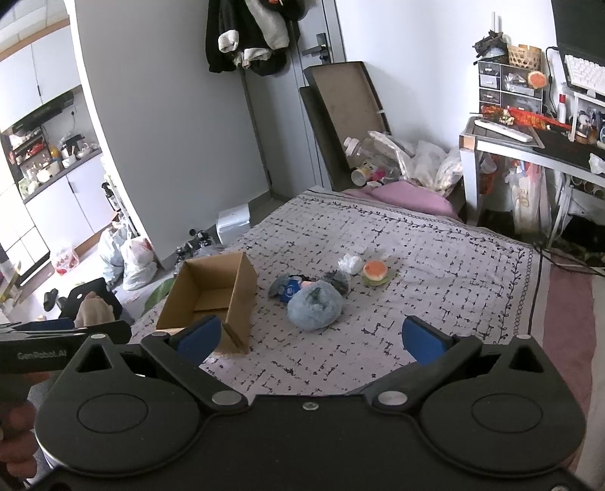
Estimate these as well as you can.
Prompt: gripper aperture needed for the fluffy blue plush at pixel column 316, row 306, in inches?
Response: 3.7

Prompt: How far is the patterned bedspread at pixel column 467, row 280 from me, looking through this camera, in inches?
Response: 19.9

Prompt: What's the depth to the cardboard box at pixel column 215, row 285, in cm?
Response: 63.5

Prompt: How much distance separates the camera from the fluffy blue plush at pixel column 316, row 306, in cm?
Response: 46.5

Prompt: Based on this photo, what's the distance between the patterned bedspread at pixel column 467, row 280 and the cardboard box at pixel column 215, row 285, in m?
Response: 0.556

